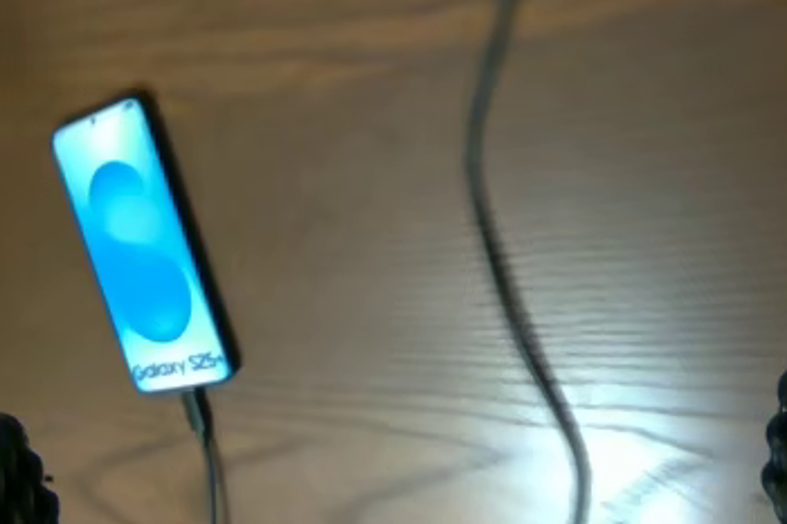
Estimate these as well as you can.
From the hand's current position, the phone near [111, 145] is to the left.
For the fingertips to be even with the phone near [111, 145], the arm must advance 28.8 centimeters.
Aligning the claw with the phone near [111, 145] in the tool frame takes 14.5 centimeters left and 6.1 centimeters down.
